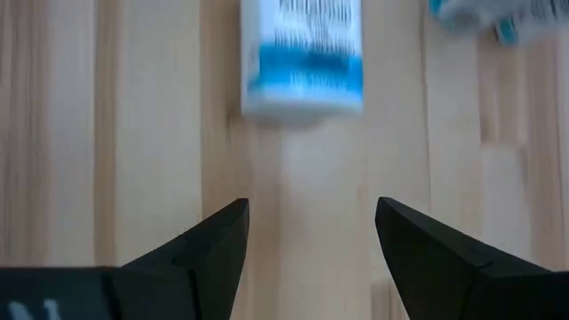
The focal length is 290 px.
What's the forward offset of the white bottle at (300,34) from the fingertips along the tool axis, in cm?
2.5 cm

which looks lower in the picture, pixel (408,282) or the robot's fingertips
pixel (408,282)

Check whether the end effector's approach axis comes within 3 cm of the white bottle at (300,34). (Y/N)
N

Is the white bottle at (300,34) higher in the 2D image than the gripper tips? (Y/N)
Y

